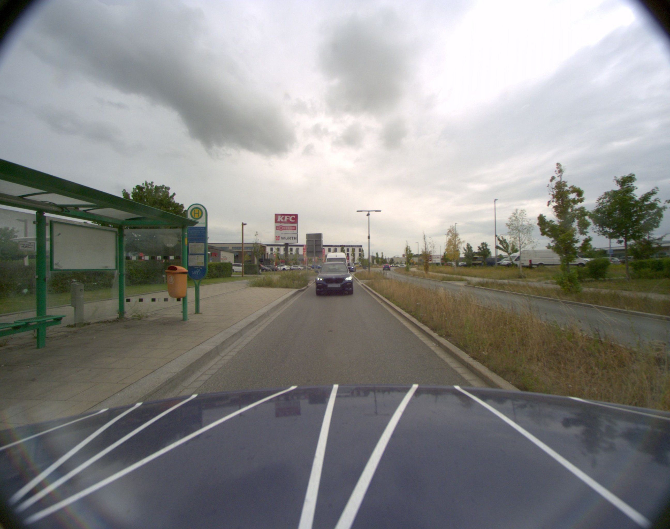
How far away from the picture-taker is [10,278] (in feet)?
26.9

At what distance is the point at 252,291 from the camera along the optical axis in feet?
41.0

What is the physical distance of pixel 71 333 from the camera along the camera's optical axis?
4690 millimetres

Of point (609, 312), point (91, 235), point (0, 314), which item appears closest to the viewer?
point (91, 235)

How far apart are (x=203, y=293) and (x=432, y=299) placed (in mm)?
10296

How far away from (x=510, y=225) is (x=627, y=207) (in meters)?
9.11

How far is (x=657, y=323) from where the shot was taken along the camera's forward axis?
6643mm

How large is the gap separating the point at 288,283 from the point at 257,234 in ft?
74.2

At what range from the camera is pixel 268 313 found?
719 cm

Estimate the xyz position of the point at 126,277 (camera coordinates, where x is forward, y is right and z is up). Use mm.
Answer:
(12635, -11251, -570)

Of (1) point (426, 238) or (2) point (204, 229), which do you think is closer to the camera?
(2) point (204, 229)

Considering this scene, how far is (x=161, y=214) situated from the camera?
13.8 meters

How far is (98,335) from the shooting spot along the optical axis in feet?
15.6

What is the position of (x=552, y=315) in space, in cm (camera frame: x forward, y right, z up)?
(763, 702, -156)

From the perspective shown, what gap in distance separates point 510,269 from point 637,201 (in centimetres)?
1907

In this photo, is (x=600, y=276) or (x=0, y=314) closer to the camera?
(x=0, y=314)

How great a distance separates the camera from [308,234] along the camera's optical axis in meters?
35.8

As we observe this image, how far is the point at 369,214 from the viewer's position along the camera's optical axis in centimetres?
2463

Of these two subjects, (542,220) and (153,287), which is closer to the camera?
(542,220)

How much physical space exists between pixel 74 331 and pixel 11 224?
2.17 m

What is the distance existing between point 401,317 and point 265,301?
5.55 metres

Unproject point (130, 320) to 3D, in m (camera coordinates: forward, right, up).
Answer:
(5.98, -5.23, -1.37)

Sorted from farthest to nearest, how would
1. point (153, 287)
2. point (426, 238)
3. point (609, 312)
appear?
1. point (426, 238)
2. point (153, 287)
3. point (609, 312)
